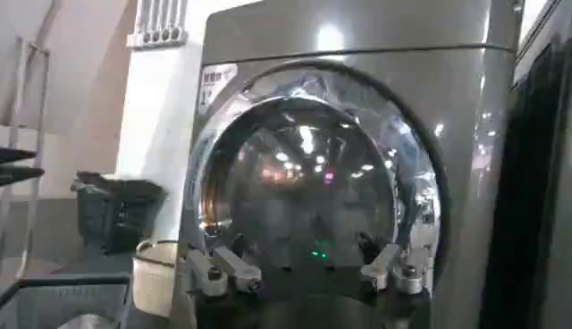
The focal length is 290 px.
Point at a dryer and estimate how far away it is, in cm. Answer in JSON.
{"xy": [349, 126], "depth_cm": 55.1}
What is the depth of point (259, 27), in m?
0.66
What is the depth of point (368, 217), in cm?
54.0
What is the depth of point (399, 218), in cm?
50.1
